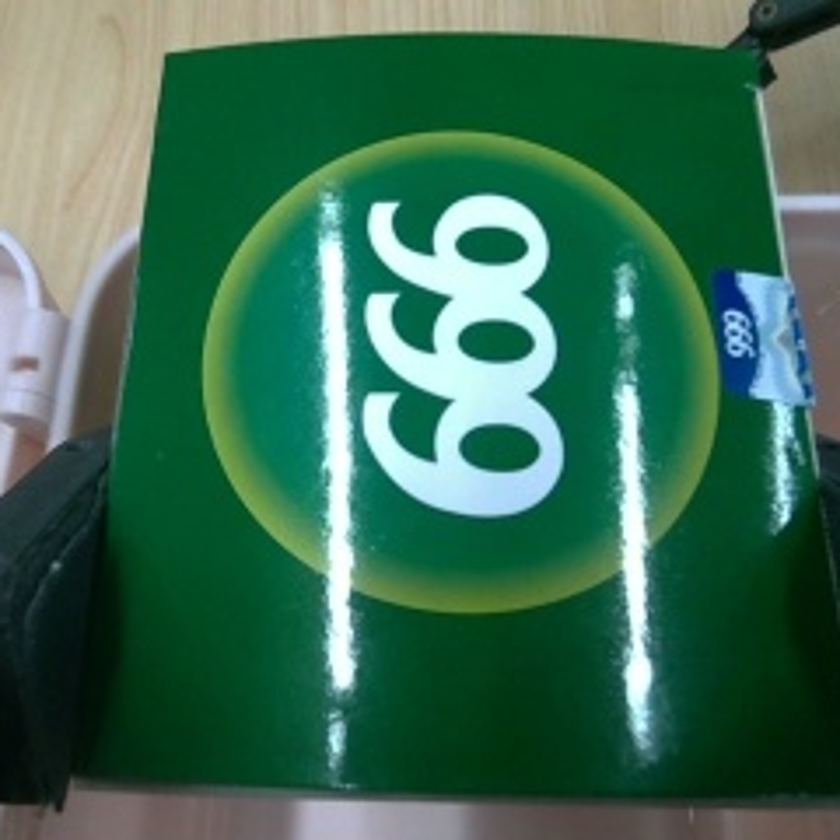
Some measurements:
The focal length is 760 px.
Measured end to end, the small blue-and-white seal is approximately 1.3 centimeters.
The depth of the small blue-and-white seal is 7.3 centimeters.
